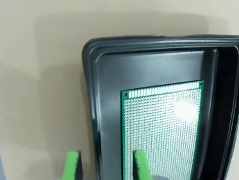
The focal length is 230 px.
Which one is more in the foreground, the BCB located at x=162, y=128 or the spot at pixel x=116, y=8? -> spot at pixel x=116, y=8
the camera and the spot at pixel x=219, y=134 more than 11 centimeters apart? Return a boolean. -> true
